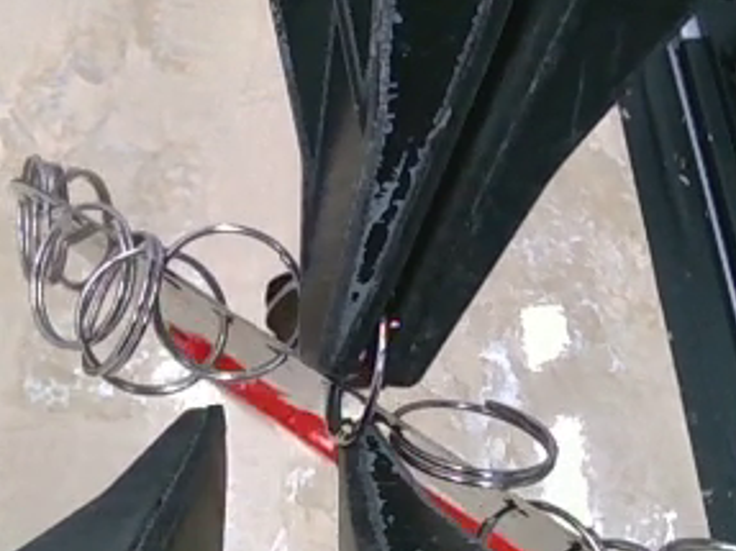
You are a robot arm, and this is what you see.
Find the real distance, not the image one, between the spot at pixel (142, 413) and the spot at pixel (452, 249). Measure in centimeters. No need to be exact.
Somewhere around 35 cm.
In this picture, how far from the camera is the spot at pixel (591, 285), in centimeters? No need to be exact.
It's roughly 47 cm from the lens.
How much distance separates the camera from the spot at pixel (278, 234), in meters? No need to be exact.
Approximately 0.48 m.
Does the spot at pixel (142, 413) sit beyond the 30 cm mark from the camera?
yes
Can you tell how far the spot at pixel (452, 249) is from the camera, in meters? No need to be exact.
Looks like 0.12 m.
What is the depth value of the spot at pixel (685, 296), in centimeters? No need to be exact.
It's about 47 cm away.
